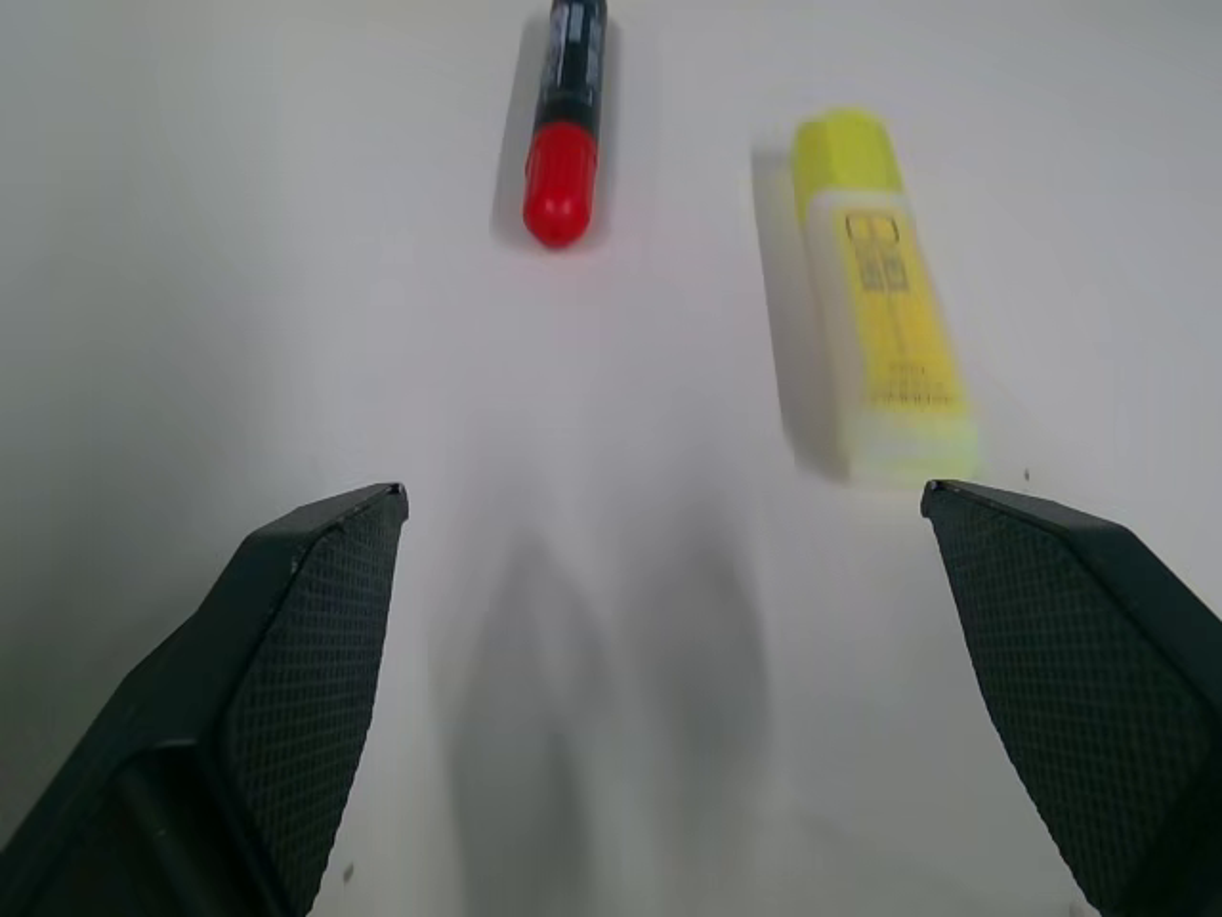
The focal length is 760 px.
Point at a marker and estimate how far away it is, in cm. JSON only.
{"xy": [568, 115], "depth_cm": 20.1}
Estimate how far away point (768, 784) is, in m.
0.13
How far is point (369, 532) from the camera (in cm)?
8.9
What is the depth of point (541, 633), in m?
0.14
